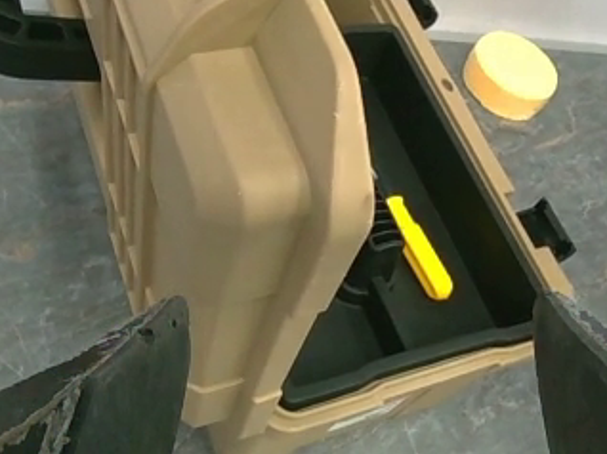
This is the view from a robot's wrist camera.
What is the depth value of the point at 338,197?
196 mm
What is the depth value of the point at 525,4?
932 mm
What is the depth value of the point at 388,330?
480 mm
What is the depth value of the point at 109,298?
598 mm
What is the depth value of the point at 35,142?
656 mm
